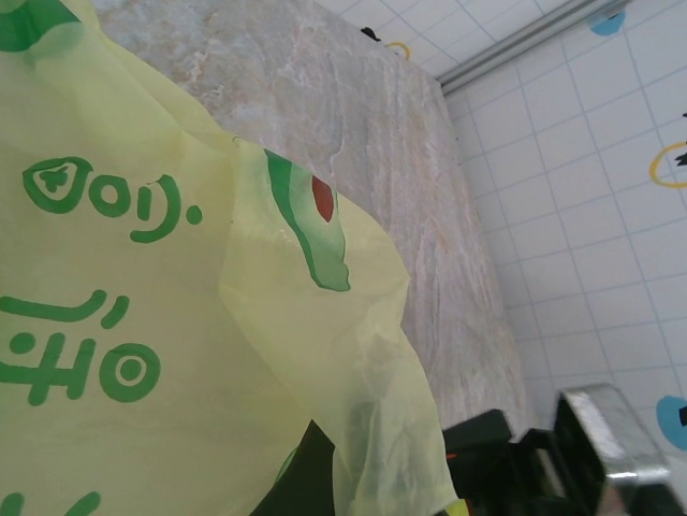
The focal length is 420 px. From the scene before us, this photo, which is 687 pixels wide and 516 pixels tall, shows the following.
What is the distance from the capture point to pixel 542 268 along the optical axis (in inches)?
28.73

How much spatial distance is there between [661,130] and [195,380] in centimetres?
73.6

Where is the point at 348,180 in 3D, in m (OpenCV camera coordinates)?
(0.007, -0.085, 0.448)

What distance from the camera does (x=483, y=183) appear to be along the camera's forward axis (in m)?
0.785

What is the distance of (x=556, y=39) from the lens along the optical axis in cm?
70.1

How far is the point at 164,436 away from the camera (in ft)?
0.658

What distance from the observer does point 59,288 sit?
0.183 meters

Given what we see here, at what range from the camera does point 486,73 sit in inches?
30.23

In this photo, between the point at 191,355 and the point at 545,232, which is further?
the point at 545,232

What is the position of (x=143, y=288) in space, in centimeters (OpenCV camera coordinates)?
(-9.9, 1.4, 20.8)

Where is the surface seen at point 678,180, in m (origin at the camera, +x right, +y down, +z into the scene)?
(0.499, -0.118, 0.616)

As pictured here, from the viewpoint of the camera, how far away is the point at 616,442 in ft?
0.532

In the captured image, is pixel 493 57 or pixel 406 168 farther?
pixel 493 57

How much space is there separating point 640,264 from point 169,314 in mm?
702

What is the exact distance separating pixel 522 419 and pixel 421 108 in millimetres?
510

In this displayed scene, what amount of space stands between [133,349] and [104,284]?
34 mm

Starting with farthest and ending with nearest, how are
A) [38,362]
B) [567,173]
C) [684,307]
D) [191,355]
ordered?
1. [567,173]
2. [684,307]
3. [191,355]
4. [38,362]

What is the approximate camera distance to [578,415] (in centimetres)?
17.5

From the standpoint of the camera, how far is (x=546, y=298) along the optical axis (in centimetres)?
72.6

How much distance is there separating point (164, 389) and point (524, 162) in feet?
2.344

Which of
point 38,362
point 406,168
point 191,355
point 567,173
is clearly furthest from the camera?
point 567,173

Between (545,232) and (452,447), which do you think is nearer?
(452,447)

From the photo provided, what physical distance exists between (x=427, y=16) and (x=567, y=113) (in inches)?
11.28
